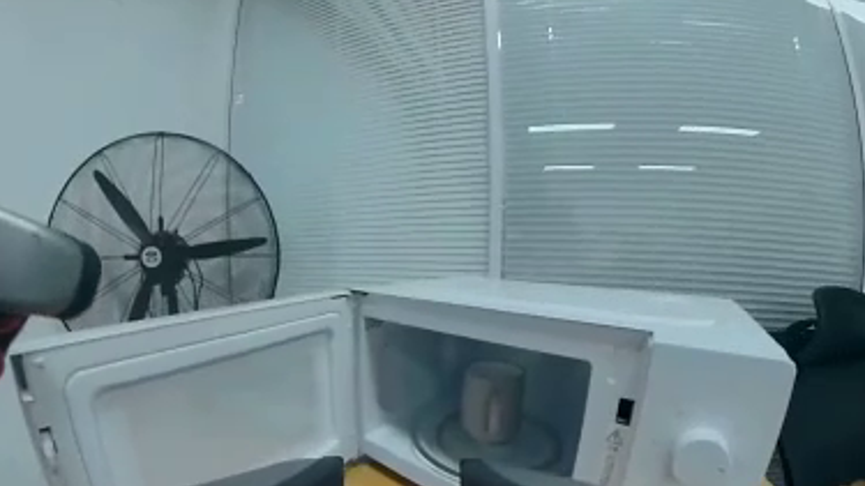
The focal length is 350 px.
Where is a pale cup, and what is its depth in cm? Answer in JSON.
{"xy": [494, 399], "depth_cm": 41.6}
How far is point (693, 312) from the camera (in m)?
0.278
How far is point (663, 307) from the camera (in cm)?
30.6
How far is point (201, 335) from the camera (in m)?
0.277
